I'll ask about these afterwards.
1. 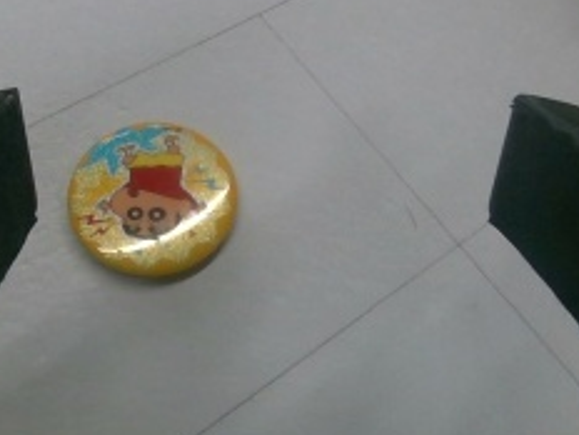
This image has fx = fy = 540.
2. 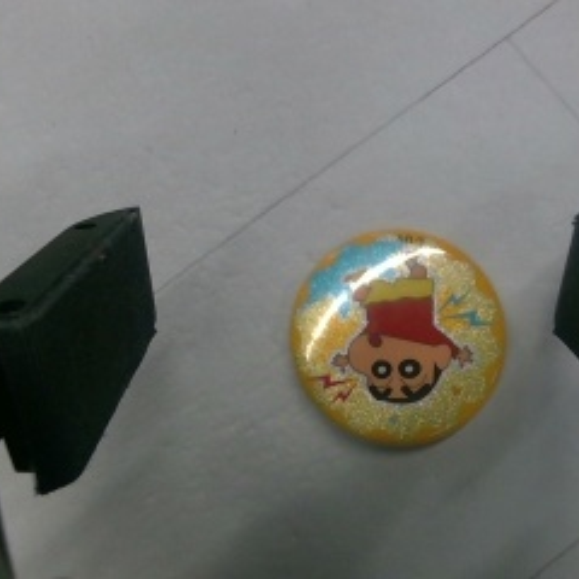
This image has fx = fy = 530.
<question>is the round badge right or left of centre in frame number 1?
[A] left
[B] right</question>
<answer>A</answer>
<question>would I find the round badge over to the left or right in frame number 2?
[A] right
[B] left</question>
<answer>A</answer>
